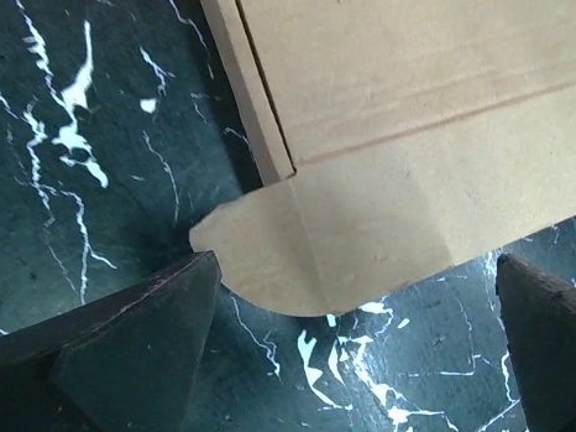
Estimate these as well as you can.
What is the fingertip distance to the box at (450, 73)? Tell me briefly. Looks like 3.1 in.
